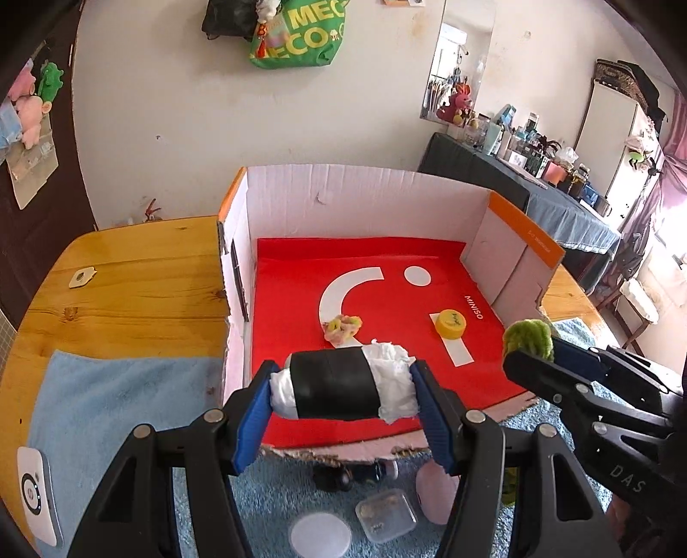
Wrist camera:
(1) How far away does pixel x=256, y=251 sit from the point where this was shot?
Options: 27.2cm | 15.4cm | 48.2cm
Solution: 27.2cm
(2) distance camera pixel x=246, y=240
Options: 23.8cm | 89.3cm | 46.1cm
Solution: 23.8cm
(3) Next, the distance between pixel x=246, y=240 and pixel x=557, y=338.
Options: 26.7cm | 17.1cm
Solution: 26.7cm
